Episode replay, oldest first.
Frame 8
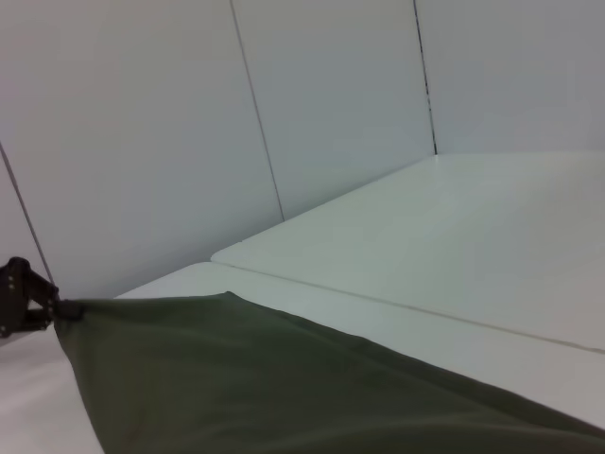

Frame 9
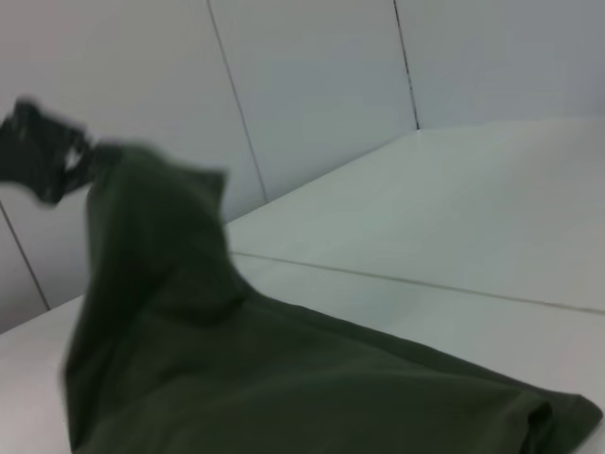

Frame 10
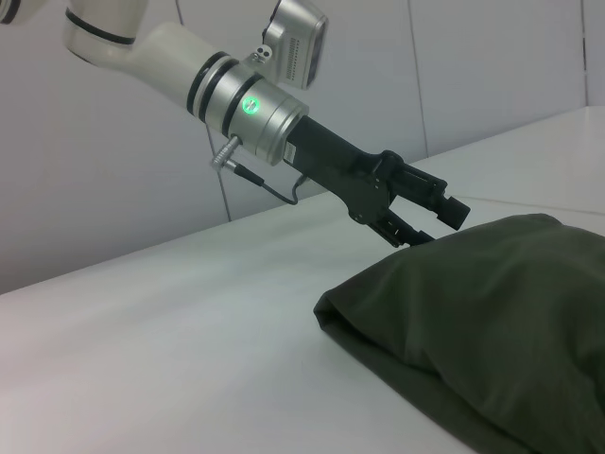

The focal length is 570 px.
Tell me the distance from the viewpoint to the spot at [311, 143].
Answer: Approx. 496 millimeters.
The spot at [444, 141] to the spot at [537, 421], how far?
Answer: Approx. 866 millimeters.
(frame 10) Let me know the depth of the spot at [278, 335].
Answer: Approx. 459 millimeters.
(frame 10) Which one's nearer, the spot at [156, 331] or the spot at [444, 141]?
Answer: The spot at [156, 331].
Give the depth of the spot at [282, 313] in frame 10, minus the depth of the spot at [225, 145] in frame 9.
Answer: -476 millimeters.
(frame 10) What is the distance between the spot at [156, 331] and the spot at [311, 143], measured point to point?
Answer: Approx. 218 millimeters.
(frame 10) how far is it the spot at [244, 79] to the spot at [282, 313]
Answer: Approx. 206 millimeters.
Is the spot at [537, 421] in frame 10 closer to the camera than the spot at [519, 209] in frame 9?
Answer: Yes.
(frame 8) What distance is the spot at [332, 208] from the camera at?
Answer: Approx. 1049 millimeters.
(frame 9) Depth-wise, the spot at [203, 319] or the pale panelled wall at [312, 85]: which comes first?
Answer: The spot at [203, 319].
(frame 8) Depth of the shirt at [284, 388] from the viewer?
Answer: Approx. 486 millimeters.
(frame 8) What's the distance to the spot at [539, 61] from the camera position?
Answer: Approx. 1018 millimeters.
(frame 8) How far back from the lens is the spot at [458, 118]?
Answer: Approx. 1187 millimeters.
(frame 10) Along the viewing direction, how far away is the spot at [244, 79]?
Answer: Approx. 494 millimeters.
